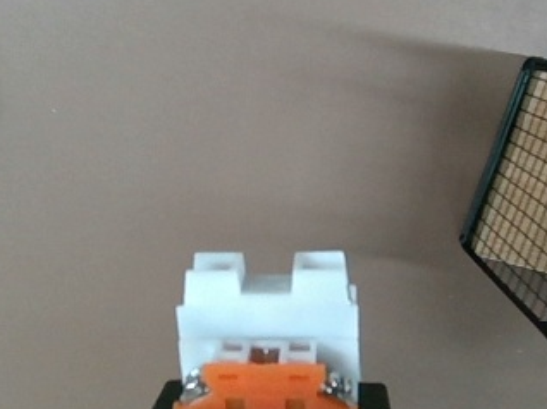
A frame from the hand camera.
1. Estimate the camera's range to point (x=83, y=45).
Seen from the camera, point (x=83, y=45) lies at a depth of 47.7 centimeters.
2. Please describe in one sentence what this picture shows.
The picture shows a white and orange gripper at the bottom edge, above a plain brownish-grey surface, with part of a dark-framed mesh container visible at the right.
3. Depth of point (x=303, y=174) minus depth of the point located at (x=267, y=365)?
The front-to-back separation from the point located at (x=267, y=365) back to point (x=303, y=174) is 37.7 centimeters.
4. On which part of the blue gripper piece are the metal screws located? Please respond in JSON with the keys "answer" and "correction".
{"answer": "The metal screws are at the left and right sides of the piece.", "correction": "The piece is orange, not blue."}
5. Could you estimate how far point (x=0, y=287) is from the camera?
Point (x=0, y=287) has a depth from the camera of 52.8 centimeters.
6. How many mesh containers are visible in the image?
One mesh container.
